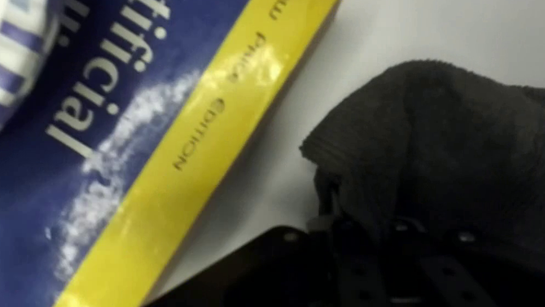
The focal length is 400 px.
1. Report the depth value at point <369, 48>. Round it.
~0.18 m
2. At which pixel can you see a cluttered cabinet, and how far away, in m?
I can't spot any cluttered cabinet.
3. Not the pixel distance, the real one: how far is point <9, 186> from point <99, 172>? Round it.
~0.03 m
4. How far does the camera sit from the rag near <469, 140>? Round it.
~0.14 m
